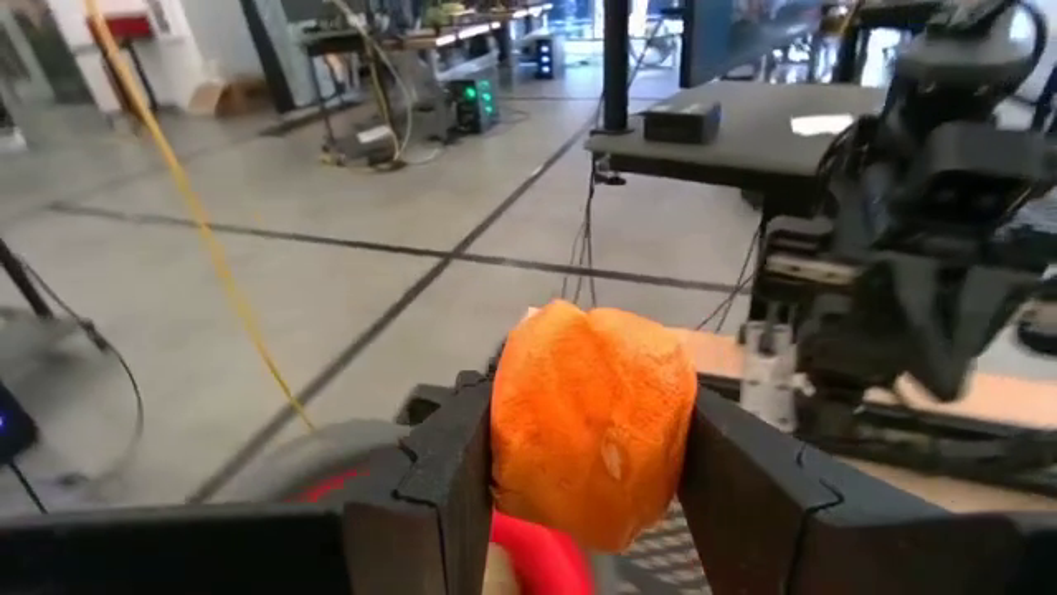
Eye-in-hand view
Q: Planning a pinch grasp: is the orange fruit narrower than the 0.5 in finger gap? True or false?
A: false
